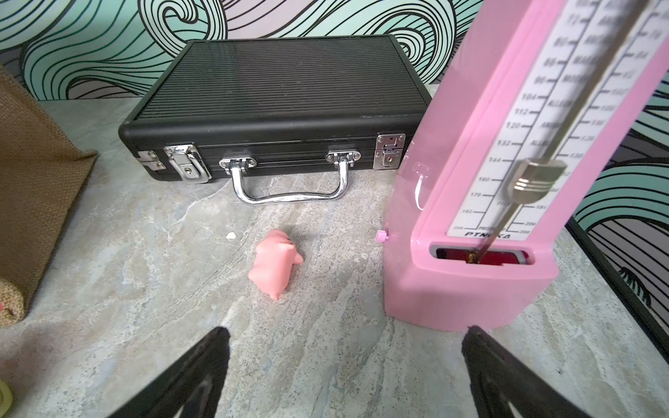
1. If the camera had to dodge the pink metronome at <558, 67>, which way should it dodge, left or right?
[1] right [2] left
[2]
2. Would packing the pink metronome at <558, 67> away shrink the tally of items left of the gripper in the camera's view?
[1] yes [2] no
[2]
